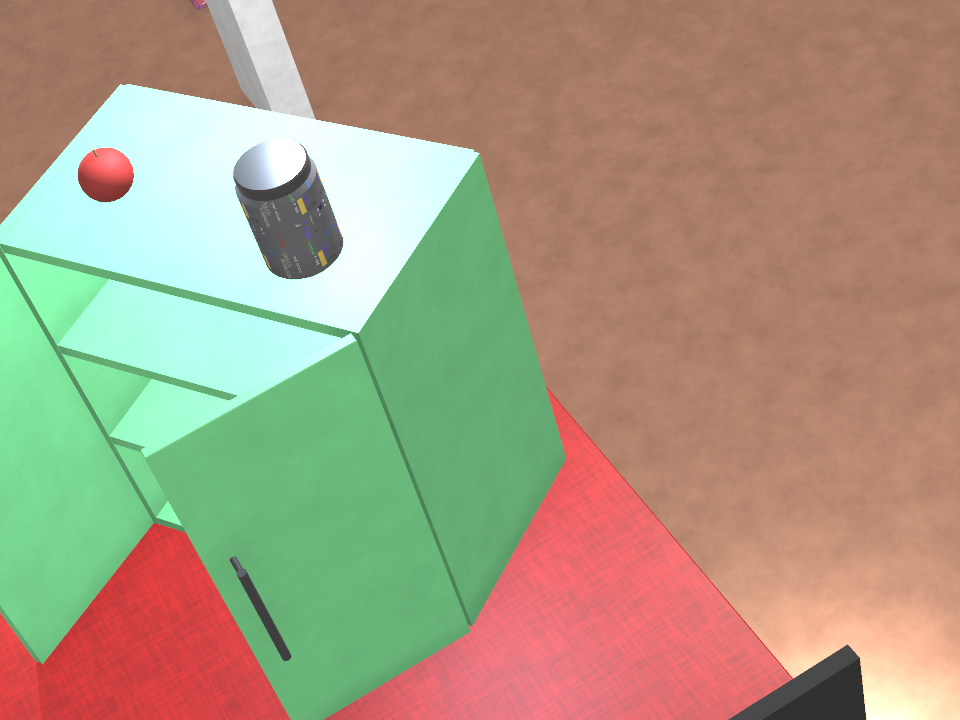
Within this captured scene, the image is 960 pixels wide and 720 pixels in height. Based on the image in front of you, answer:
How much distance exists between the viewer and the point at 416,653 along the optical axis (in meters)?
2.154

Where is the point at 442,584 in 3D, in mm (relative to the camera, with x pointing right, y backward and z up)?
(-43, -2099, -260)

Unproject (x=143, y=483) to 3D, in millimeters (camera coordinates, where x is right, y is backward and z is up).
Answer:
(-435, -2349, -160)

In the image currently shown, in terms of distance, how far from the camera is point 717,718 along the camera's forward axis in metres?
2.037

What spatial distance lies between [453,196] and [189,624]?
71.1 centimetres

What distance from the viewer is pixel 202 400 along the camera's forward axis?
89.42 inches

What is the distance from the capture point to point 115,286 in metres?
2.186

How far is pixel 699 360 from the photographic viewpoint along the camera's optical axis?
3.206 metres

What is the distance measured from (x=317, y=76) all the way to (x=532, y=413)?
1945 millimetres

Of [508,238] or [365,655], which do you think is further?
[508,238]

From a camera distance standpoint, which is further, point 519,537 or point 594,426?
point 594,426

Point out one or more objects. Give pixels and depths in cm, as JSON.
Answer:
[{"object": "jar", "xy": [287, 209], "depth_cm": 179.3}]

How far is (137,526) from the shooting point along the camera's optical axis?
2374 mm

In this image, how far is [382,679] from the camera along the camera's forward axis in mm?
2152

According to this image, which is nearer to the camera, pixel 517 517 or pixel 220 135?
pixel 220 135

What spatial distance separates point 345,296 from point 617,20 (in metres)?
2.192

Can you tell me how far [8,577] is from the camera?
218.8cm

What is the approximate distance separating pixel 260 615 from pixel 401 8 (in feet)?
7.887
